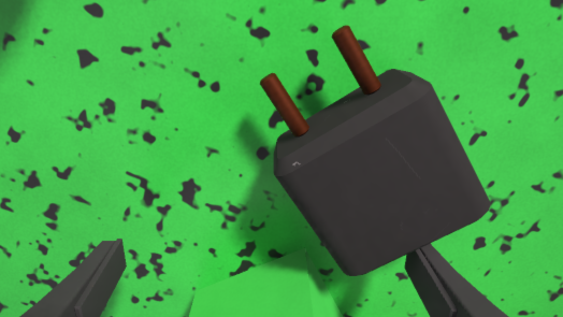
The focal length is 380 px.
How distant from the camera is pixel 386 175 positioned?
85 millimetres

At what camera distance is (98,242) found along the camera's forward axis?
117 millimetres

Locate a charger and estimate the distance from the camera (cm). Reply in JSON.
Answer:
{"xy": [375, 166], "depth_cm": 8.4}

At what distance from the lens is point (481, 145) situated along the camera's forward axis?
107 millimetres

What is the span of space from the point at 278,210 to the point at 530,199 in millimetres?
72

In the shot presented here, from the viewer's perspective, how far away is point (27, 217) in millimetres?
113

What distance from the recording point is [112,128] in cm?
10.2

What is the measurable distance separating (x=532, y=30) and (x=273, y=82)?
6.5cm

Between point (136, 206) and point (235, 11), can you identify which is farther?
point (136, 206)

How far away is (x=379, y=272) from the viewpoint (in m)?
0.123

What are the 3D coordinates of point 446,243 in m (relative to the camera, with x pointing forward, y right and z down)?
(0.119, 0.050, 0.026)

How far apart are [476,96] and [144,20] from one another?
8.7 cm

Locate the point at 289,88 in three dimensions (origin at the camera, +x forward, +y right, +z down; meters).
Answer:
(0.099, 0.002, -0.018)

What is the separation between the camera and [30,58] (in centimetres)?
9.5

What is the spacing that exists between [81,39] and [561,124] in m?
0.127

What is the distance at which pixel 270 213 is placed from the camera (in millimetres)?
114
